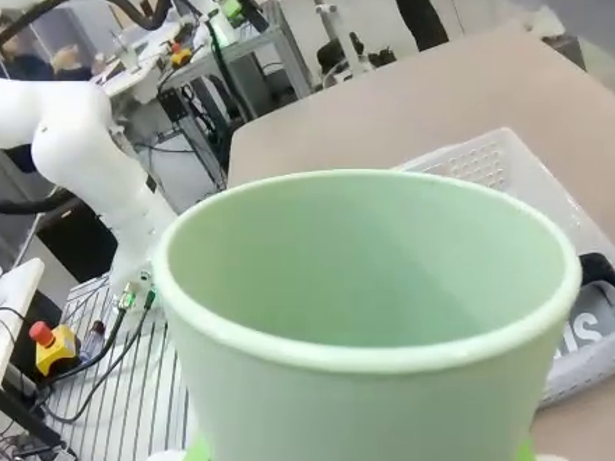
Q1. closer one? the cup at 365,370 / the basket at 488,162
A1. Should be the cup.

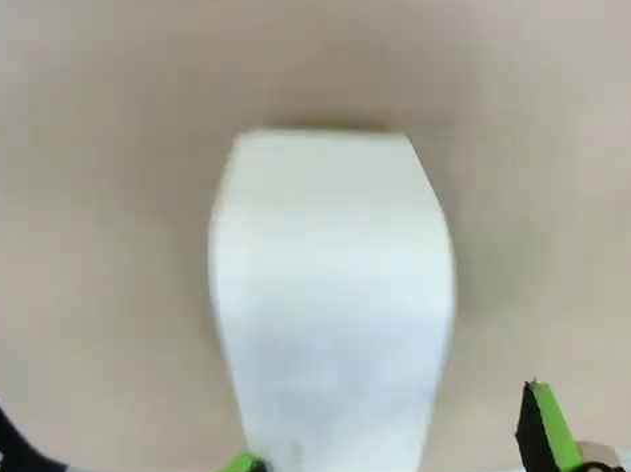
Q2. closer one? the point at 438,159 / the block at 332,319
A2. Should be the block at 332,319.

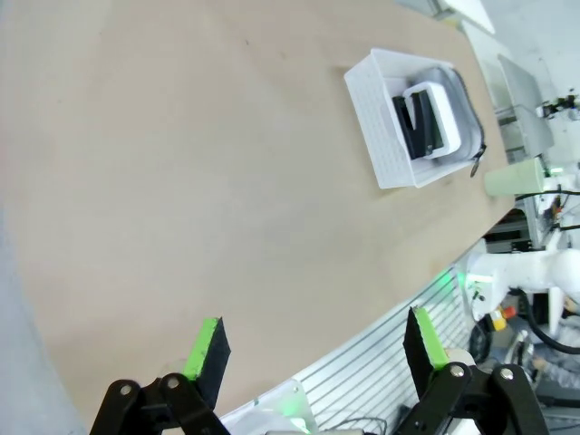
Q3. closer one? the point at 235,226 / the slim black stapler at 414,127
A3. Should be the point at 235,226.

